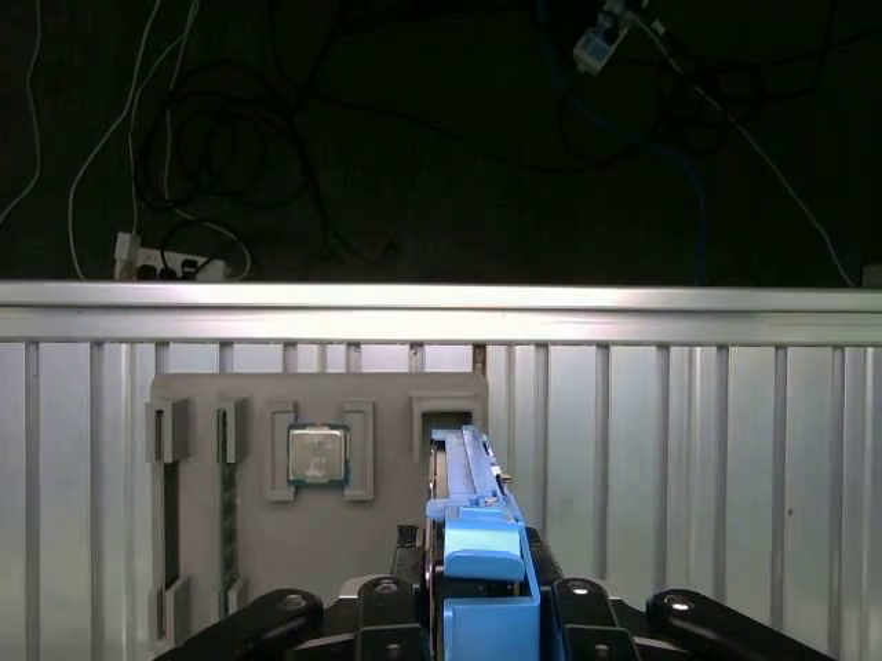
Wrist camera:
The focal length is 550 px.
(1) Drawing a vertical divider line midway between the square processor chip at x=317, y=453 and the disk, which side of it is the disk on, left or right?
Solution: Right.
(2) Along the camera's left-right direction, which way would the disk have to move to get closer to the square processor chip at x=317, y=453: left or right?
Solution: Left.
(3) Would it be correct to say the disk sits farther from the lens than the square processor chip at x=317, y=453?
Solution: No.
